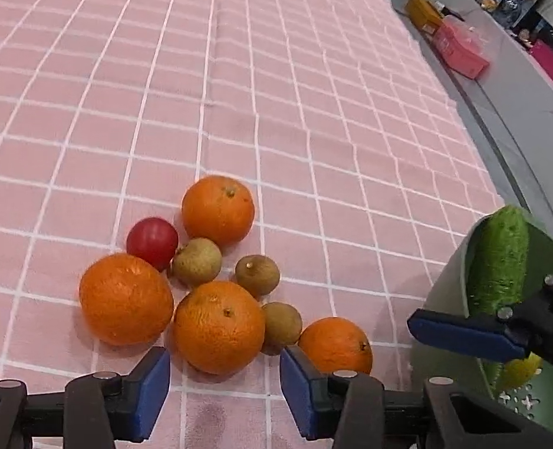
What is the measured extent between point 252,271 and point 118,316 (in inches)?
3.40

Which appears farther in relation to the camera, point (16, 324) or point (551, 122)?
point (551, 122)

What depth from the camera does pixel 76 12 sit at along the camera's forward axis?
37.4cm

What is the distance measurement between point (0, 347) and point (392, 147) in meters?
0.379

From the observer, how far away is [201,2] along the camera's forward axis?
47.0 cm

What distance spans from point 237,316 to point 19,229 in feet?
0.448

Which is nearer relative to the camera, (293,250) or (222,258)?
(222,258)

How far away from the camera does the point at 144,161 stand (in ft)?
0.943

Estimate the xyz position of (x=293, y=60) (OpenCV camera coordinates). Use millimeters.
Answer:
(22, -177, 455)

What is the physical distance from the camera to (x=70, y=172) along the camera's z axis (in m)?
0.258

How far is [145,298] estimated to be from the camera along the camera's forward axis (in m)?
0.190

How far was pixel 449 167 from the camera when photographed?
0.454 metres

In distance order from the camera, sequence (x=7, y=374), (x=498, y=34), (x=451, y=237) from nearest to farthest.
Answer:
(x=7, y=374), (x=451, y=237), (x=498, y=34)

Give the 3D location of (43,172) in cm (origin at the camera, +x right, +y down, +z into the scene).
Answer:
(-14.7, -3.5, 25.0)

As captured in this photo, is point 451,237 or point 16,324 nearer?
point 16,324

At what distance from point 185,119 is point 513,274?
0.257 metres

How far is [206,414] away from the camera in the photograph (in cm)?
20.5

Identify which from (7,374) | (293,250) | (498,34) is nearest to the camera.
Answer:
(7,374)

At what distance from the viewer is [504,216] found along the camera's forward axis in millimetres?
253

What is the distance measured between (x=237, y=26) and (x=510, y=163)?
4.747 feet

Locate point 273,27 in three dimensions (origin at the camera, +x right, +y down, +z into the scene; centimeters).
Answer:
(0.1, -23.6, 48.9)

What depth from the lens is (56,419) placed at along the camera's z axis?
82 mm

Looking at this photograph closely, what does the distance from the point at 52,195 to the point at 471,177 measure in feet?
1.389
